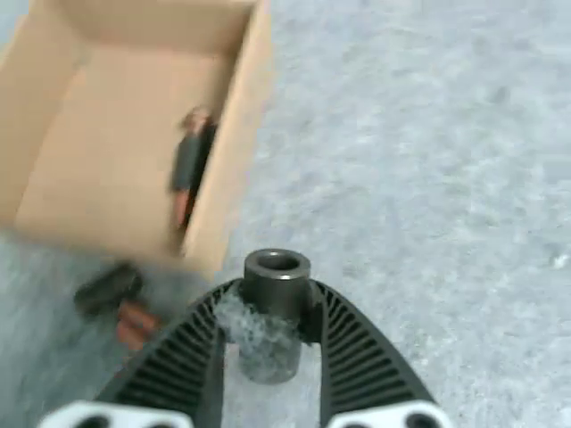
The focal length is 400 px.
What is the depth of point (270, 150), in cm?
25.9
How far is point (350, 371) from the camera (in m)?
0.090
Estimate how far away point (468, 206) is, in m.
0.234
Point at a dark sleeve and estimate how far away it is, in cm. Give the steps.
Location: (189, 147)
Opposite edges: (180, 189), (191, 136)
Apparent size = sqrt((191 - 180)**2 + (189 - 136)**2) = 54 px
Physical size ~ 3.4 cm
Distance from the camera = focal length * physical size / apparent size = 400 * 3.4 / 54 = 25.2 cm
